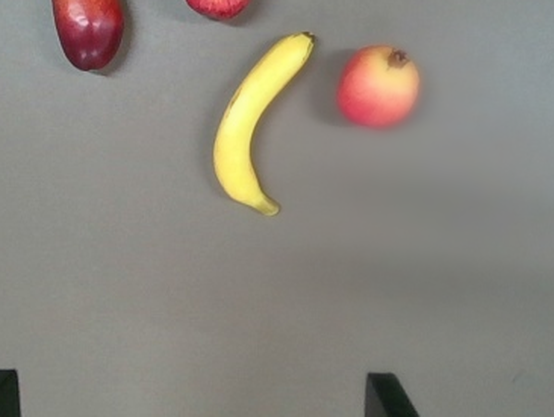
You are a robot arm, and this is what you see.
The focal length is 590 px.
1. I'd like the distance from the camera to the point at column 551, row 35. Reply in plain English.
I'd estimate 613 mm.
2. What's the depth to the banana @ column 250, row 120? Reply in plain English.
Maybe 587 mm.
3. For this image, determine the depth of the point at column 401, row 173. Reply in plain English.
Roughly 638 mm from the viewpoint.
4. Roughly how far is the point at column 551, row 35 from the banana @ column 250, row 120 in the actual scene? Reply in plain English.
roughly 320 mm
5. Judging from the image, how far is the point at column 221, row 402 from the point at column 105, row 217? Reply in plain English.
Around 254 mm, point to point.
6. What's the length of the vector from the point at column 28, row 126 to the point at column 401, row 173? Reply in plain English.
About 408 mm, straight-line.
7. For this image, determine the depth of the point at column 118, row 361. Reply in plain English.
674 mm.
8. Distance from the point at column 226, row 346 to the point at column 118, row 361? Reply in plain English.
~126 mm
